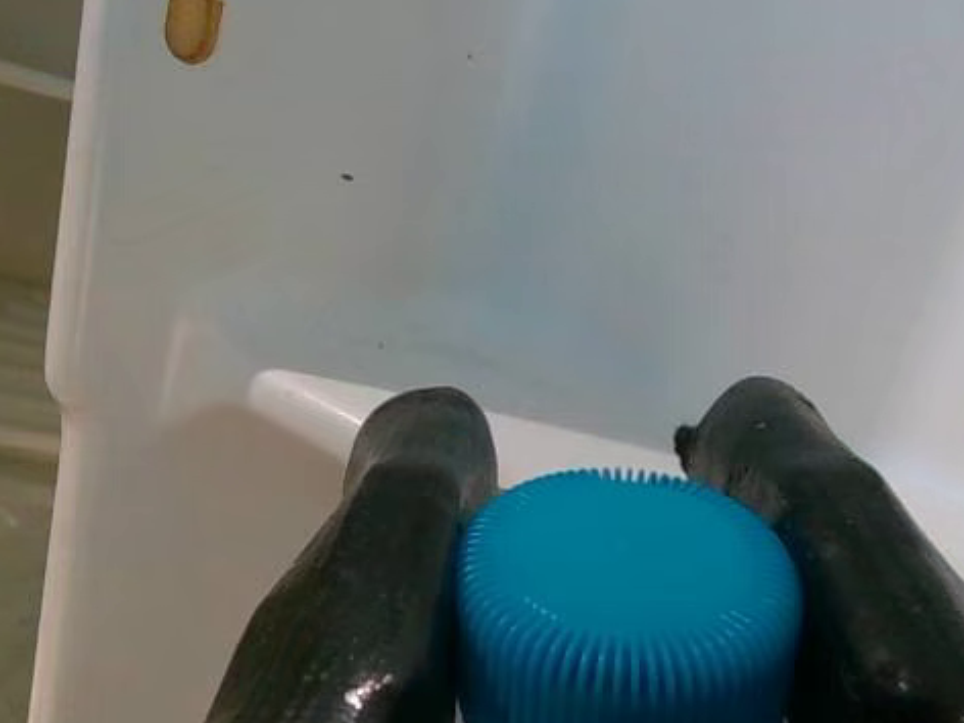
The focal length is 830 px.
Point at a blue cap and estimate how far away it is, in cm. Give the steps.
Pixel: (630, 601)
Edges: (460, 633), (791, 663)
Apparent span = sqrt((791 - 460)**2 + (663 - 633)**2) = 332 px
Actual span ~ 2.6 cm
Depth = focal length * actual span / apparent span = 830 * 2.6 / 332 = 6.5 cm
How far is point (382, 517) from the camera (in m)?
0.067
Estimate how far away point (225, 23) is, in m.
0.156
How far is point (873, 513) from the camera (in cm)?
6.8
